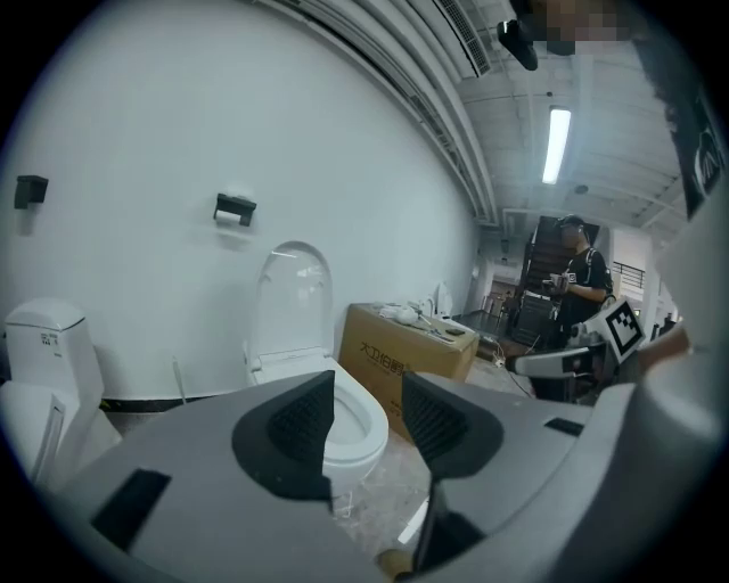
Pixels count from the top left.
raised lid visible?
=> Yes
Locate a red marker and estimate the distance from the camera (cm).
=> I can't answer that: there isn't a red marker in the photo.
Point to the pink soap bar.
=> This photo doesn't show any pink soap bar.
